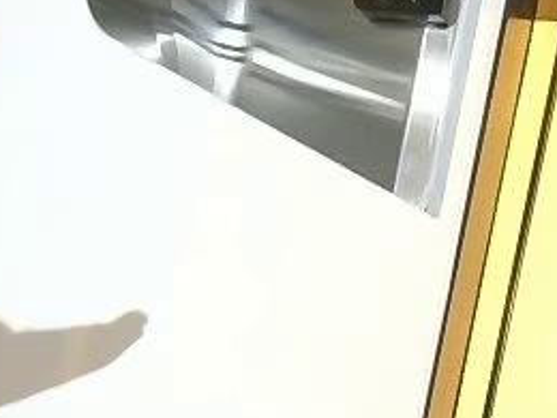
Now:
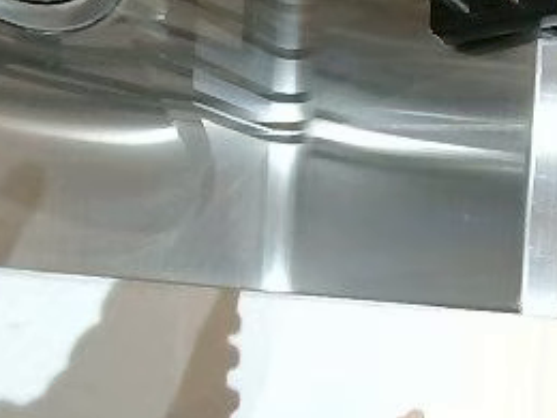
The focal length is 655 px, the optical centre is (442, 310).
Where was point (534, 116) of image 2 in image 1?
[416, 77]
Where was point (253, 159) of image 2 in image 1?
[206, 69]
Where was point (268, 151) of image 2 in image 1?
[218, 64]
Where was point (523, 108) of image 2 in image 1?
[410, 70]
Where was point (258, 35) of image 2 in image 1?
out of view
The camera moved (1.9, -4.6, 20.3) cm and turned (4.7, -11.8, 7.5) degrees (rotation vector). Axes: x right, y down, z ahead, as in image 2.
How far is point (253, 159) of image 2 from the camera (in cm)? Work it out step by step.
In image 1: (206, 69)
Lens distortion: small
With the camera's turn undone = (206, 69) rotated by (-4.7, 11.8, -7.5) degrees = (330, 161)
Disparity in x = 330 − 253 = 77 px
Pixels from centre = 330 − 442 = -112 px
Depth = (focal length × move right − pixels from centre × move ahead) / disparity = (655 × 1.9 − (-112) × 20.3) / 77 = (1244.5 − (-2273.6)) / 77 = 3518.1 / 77 = 45.7 cm
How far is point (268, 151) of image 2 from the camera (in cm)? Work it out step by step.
In image 1: (218, 64)
Lens distortion: small
With the camera's turn undone = (218, 64) rotated by (-4.7, 11.8, -7.5) degrees = (340, 154)
Disparity in x = 340 − 268 = 72 px
Pixels from centre = 340 − 442 = -102 px
Depth = (focal length × move right − pixels from centre × move ahead) / disparity = (655 × 1.9 − (-102) × 20.3) / 72 = (1244.5 − (-2070.6)) / 72 = 3315.1 / 72 = 46.0 cm
